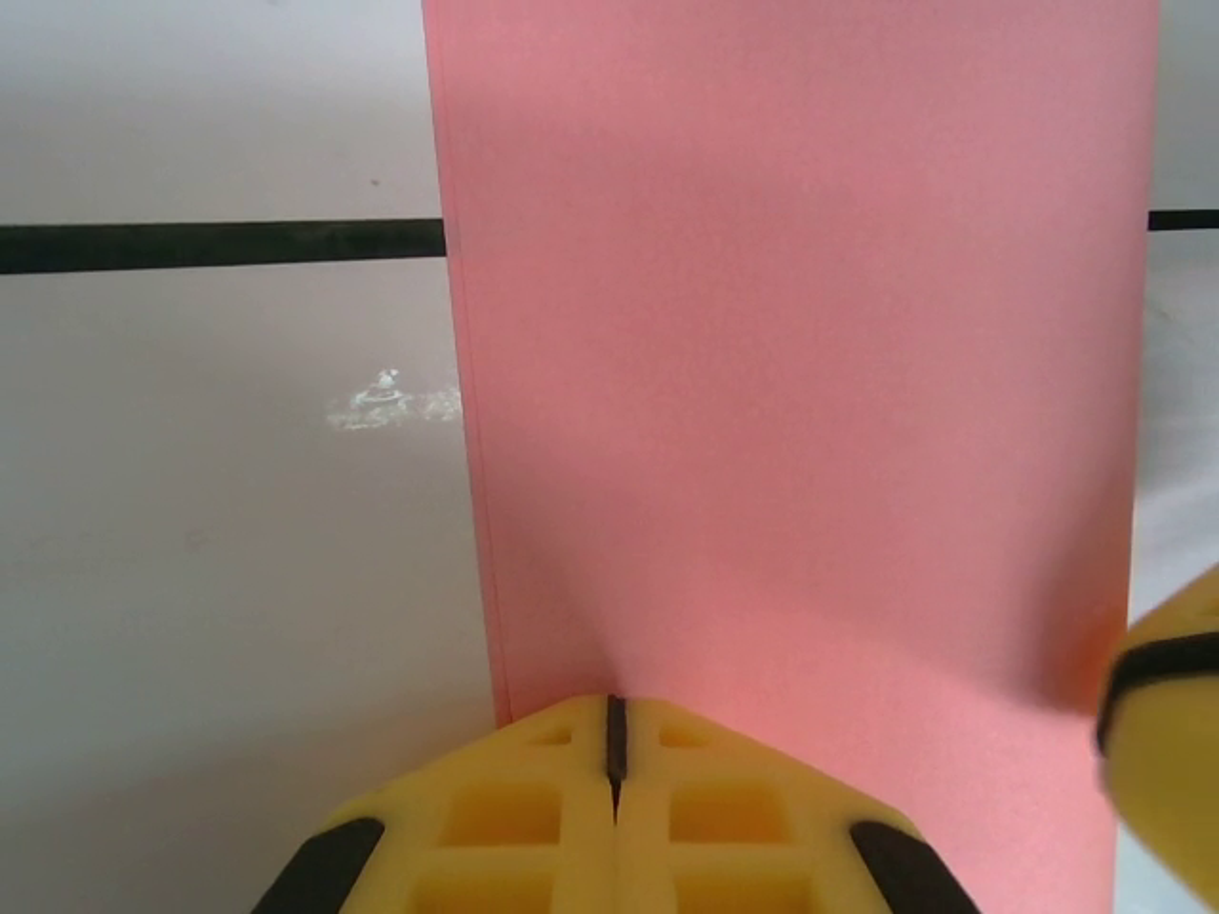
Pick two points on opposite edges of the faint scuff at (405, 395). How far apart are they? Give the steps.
Physical size ≈ 1.1 cm
Edge pixels: (349, 401), (457, 391)
Size in the image = √((457 − 349)² + (401 − 391)²) = 108 px
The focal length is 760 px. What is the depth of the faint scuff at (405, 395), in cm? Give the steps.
Depth = focal length × physical size / size in the image = 760 × 1.1 / 108 = 7.7 cm
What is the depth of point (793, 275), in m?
0.10
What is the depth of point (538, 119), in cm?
8.3
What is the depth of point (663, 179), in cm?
9.0
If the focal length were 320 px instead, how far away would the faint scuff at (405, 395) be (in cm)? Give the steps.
Depth = focal length × physical size / size in the image = 320 × 1.1 / 108 = 3.3 cm
